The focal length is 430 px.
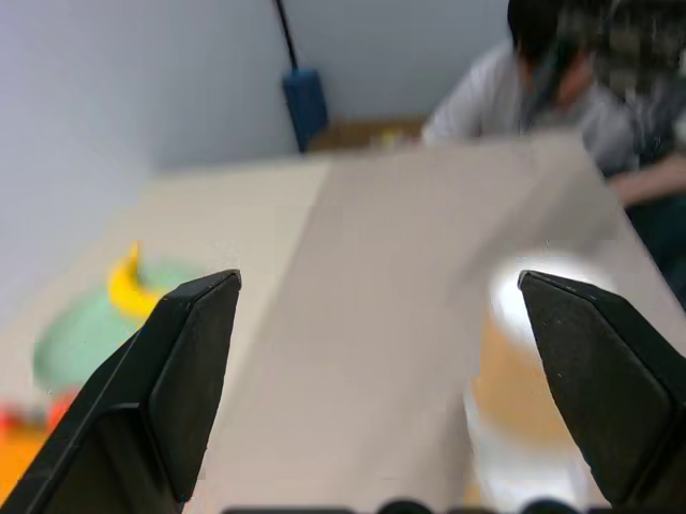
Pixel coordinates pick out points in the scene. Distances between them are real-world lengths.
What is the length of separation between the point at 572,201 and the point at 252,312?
400 millimetres

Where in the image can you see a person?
(579, 64)

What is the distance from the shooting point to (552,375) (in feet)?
0.295

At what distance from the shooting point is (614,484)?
0.227ft

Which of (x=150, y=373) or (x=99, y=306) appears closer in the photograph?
(x=150, y=373)

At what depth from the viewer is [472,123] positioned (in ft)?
3.344

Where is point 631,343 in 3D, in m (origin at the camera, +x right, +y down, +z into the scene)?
(0.046, 0.014, 0.067)

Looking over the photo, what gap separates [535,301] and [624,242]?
41.4 centimetres

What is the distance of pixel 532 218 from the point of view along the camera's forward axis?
1.620 feet

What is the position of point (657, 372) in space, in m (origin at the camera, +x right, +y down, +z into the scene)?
(0.047, 0.017, 0.061)

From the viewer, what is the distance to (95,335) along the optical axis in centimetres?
48.6

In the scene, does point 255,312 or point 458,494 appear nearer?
point 458,494

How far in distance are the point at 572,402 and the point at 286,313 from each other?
0.389m

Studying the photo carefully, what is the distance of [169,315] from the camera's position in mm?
73

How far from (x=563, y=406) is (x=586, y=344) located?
1.7 centimetres

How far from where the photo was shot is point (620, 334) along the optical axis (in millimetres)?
69

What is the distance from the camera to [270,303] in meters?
0.475

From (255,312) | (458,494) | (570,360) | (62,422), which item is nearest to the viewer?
(62,422)
